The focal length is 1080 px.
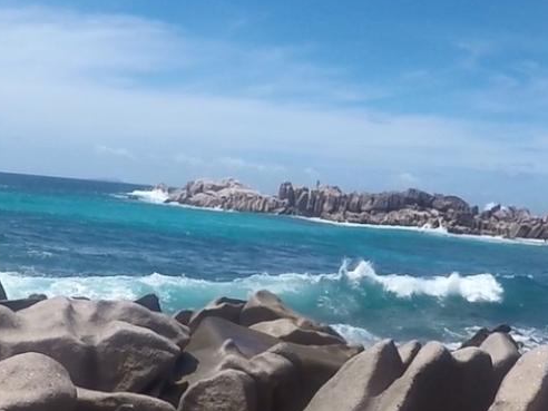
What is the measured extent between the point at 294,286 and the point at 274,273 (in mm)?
6215

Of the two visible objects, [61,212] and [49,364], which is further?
[61,212]

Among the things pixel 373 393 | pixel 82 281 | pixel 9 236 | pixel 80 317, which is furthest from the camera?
pixel 9 236

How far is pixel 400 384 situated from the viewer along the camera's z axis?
6.50 meters

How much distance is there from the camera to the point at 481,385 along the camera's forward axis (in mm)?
6792

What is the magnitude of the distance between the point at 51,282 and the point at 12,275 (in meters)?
1.49

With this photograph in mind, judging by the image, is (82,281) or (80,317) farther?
(82,281)

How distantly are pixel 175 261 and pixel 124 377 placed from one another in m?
26.6

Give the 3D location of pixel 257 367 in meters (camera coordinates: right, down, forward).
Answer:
(-0.11, 1.07, 7.22)

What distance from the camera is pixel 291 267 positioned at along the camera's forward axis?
36.0 metres

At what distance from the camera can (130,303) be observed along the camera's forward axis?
8.70 metres

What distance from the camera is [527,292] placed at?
29.4m

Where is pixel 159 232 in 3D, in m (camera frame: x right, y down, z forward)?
(-5.21, 1.22, 49.74)

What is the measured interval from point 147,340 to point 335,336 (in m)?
4.19

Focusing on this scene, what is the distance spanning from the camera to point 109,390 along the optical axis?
22.9ft

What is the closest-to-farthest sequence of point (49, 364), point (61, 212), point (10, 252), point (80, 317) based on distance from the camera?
1. point (49, 364)
2. point (80, 317)
3. point (10, 252)
4. point (61, 212)

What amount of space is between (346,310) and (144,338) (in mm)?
16488

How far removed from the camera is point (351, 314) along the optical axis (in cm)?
2282

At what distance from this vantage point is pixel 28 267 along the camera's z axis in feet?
88.4

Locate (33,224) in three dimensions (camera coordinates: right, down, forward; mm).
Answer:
(-9937, 783, 45264)

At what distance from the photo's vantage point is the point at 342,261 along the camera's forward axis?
4155 centimetres

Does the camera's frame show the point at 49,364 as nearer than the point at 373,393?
Yes

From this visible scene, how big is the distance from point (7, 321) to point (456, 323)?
1639 centimetres
